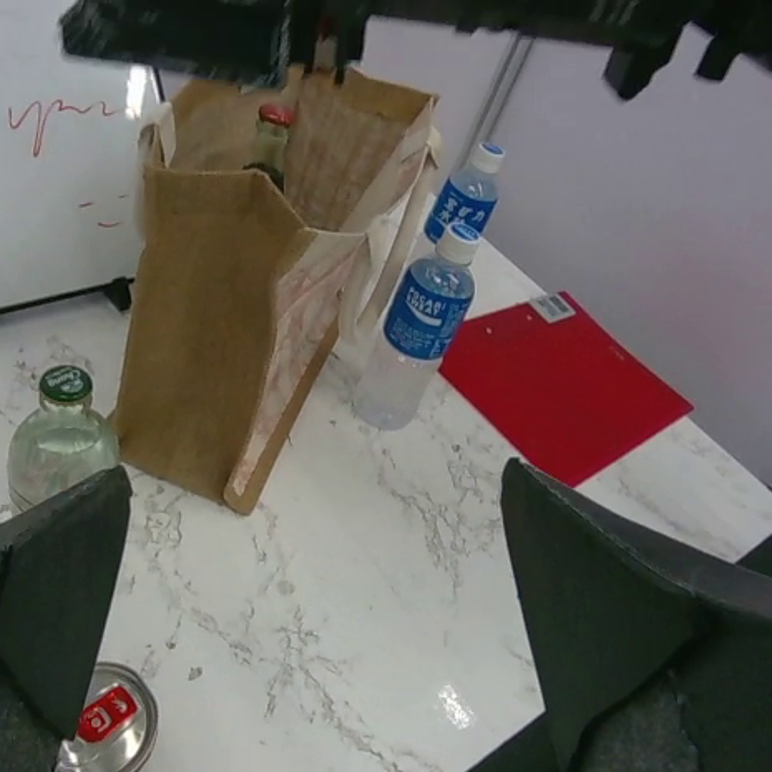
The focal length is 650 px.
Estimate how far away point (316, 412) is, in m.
0.632
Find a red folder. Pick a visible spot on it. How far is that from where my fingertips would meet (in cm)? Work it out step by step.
Where the fingertips would meet: pixel (313, 482), depth: about 14.9 cm
Red folder: pixel (563, 390), depth: about 77.0 cm
Forward = object depth - fingertip depth = 77.0 - 14.9 = 62.1 cm
Right of the fingertips: about 29.0 cm
Down from the fingertips: about -3.0 cm
Straight-line distance = sqrt(forward^2 + right^2 + down^2) = sqrt(62.1^2 + 29.0^2 + (-3.0)^2) = 68.6 cm
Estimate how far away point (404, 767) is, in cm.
42.2
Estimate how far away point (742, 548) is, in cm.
66.6
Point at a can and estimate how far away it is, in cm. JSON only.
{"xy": [113, 746], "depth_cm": 26.7}
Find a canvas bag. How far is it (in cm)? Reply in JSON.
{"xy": [253, 273], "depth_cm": 40.3}
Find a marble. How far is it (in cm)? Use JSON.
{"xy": [327, 643], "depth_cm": 46.8}
